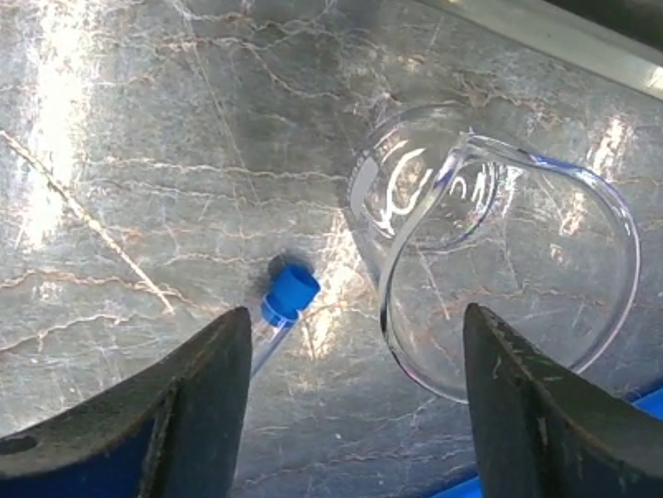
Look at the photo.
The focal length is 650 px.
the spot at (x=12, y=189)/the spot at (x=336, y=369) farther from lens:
the spot at (x=336, y=369)
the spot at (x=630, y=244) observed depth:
8 inches
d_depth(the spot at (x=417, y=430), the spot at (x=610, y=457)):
7 inches
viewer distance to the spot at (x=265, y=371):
8 inches
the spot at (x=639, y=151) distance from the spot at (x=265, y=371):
6 inches
